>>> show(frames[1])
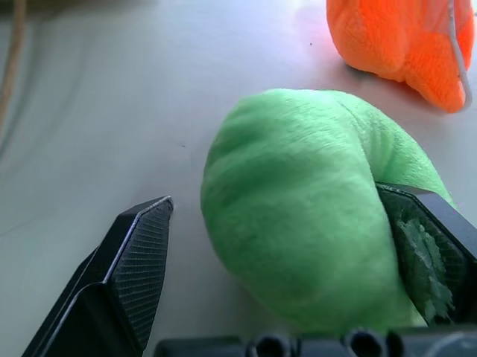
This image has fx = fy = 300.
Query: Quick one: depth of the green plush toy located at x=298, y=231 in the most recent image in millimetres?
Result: 65
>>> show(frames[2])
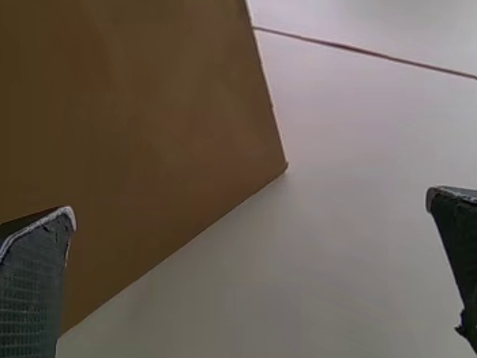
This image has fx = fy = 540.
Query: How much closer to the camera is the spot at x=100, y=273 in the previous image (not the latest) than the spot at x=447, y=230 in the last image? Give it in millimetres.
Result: 37
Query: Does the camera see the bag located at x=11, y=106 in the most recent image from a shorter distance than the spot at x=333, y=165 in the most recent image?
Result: yes
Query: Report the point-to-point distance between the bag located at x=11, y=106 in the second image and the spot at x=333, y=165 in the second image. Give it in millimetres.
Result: 147
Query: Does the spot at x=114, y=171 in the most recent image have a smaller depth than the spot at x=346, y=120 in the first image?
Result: no
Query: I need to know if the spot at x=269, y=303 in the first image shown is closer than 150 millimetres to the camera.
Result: yes
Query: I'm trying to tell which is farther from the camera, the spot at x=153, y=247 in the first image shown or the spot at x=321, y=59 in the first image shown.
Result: spot at x=321, y=59 in the first image shown
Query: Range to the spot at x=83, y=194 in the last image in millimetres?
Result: 186
